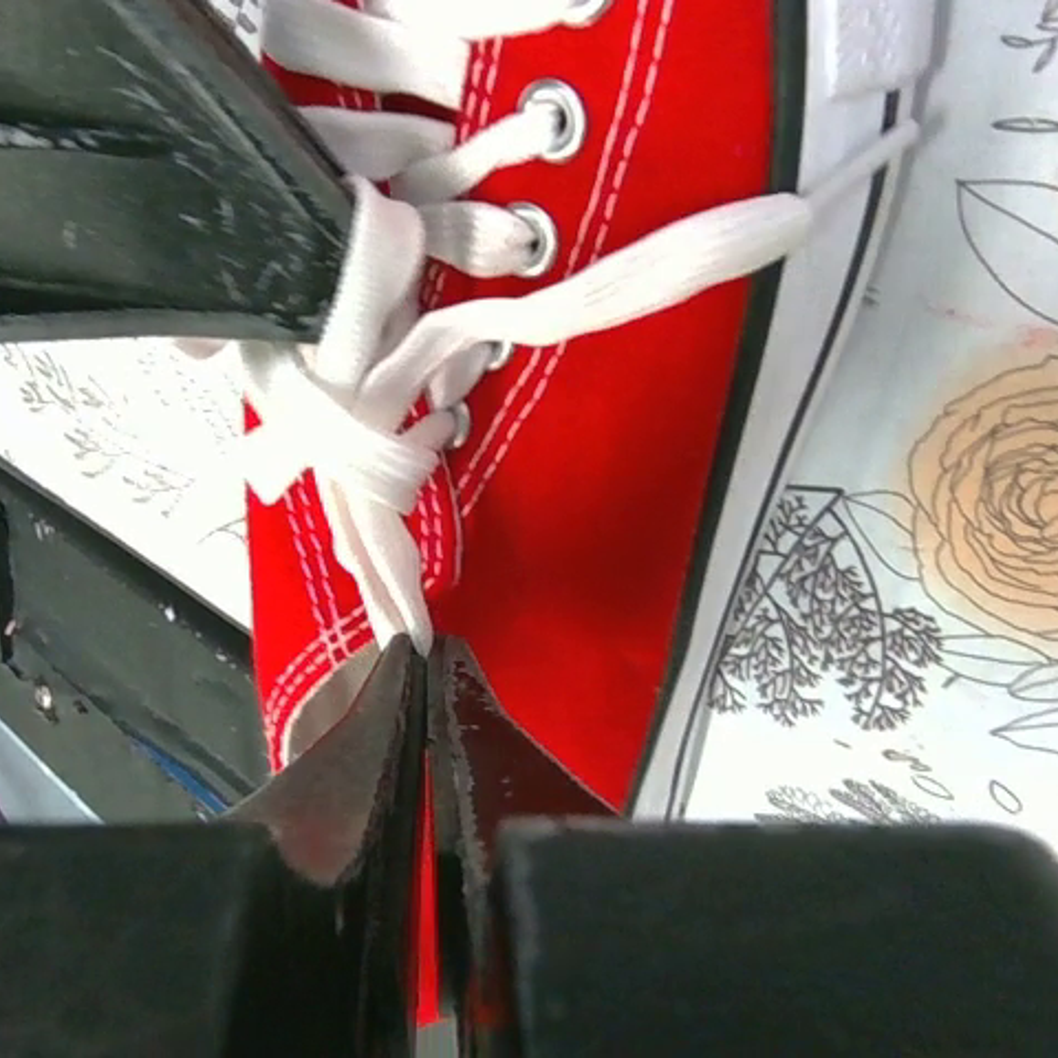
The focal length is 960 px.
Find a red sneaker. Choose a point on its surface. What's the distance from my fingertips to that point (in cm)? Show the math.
Where the fingertips would meet: at (429, 657), depth: about 14.9 cm
Red sneaker: at (578, 142), depth: about 11.8 cm
Forward = object depth - fingertip depth = 11.8 - 14.9 = -3.1 cm
Right of the fingertips: about 1.9 cm
Down from the fingertips: about -6.8 cm
Total distance = sqrt(forward^2 + right^2 + down^2) = sqrt((-3.1)^2 + 1.9^2 + (-6.8)^2) = 7.7 cm
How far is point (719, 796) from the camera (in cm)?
17.9
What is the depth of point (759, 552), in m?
0.158
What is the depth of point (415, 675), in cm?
12.6
